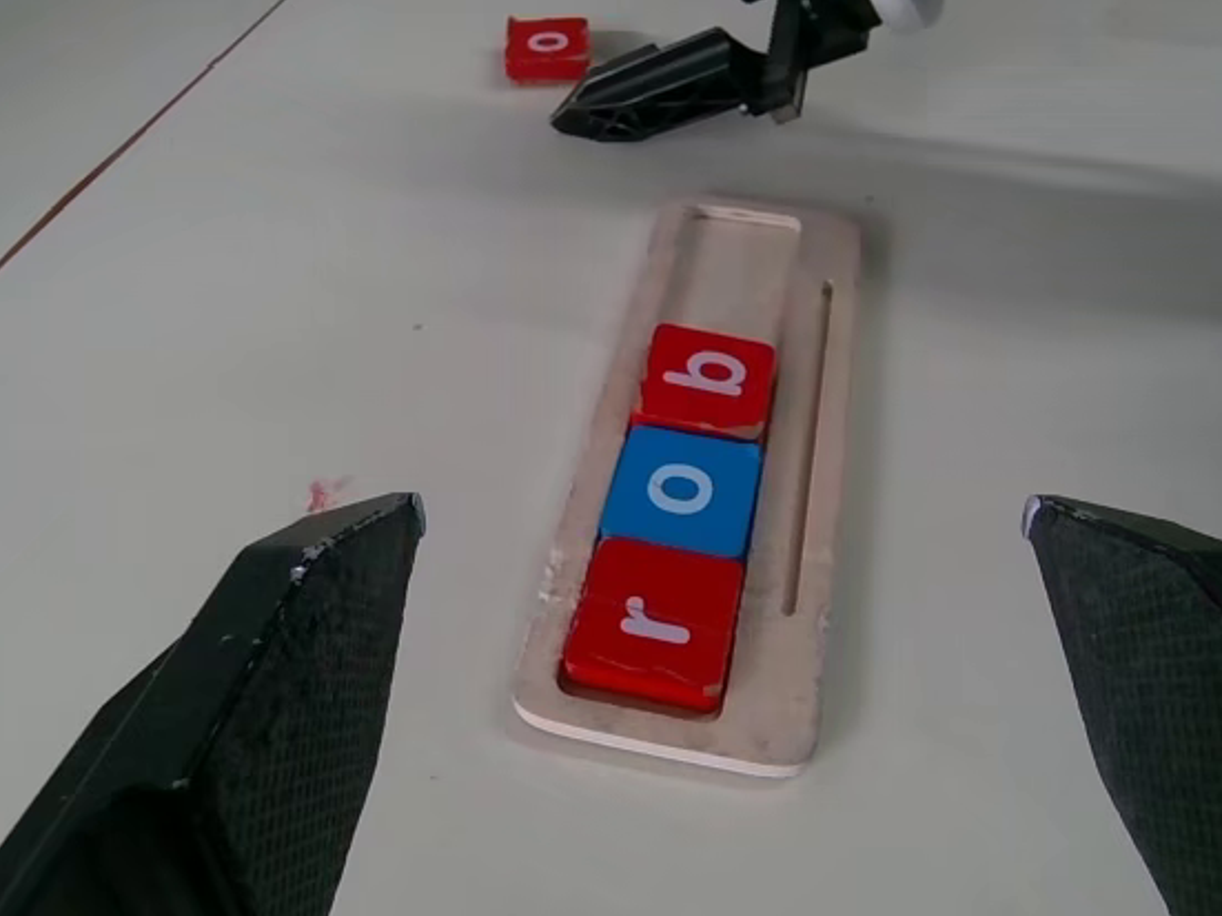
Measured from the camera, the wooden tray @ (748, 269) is 24 cm away.
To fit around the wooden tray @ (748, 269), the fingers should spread 6 cm.
